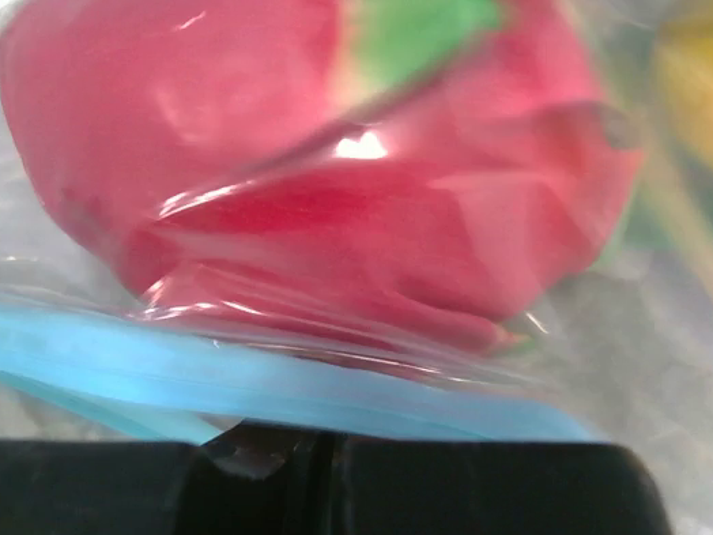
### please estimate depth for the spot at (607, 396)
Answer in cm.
It's roughly 16.0 centimeters from the lens.

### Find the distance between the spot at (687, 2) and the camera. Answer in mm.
That's 166 millimeters.

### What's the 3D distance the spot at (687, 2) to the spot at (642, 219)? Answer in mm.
About 69 millimeters apart.

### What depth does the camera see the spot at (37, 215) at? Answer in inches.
7.2 inches or so.

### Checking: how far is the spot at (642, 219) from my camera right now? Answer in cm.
It's 16.5 centimeters away.

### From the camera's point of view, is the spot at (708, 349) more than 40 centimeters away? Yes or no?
no

